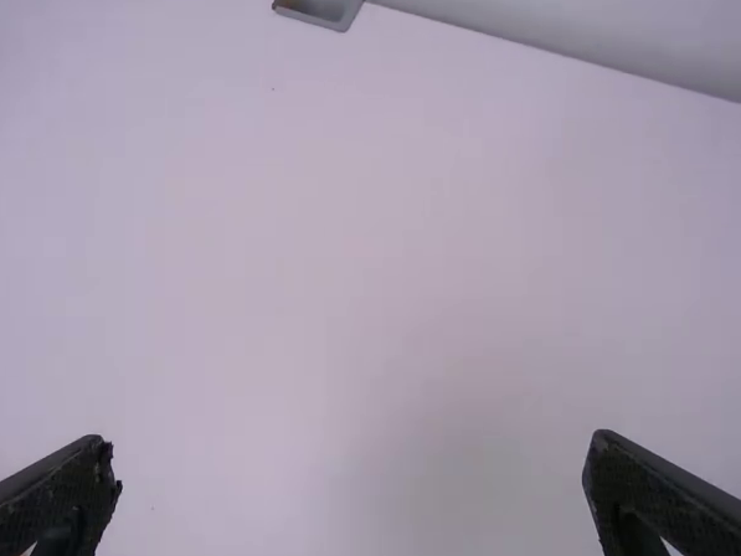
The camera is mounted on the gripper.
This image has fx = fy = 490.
With a tolerance of 4cm, is the gripper pointed at the small grey bracket near (312, 3)? Yes or no?
no
How far is it, along the gripper's heading, from the fingertips to the small grey bracket near (312, 3)? Measure in centimeters.
35.0
